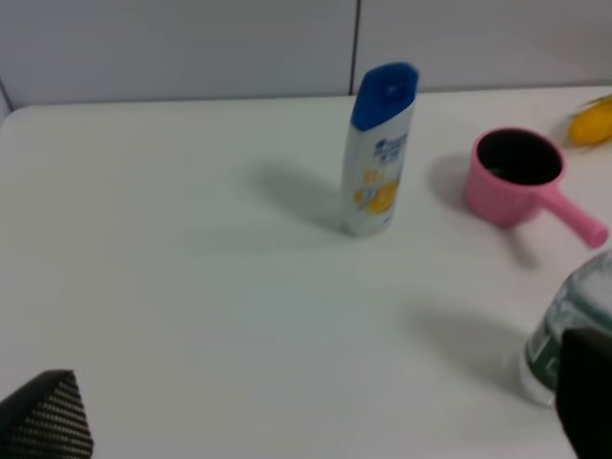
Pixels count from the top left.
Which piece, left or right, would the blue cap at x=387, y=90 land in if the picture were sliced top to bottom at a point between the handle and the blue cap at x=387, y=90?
Left
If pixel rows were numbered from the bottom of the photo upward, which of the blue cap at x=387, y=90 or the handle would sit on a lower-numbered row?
The handle
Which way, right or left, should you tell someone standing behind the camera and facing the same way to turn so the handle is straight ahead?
Right
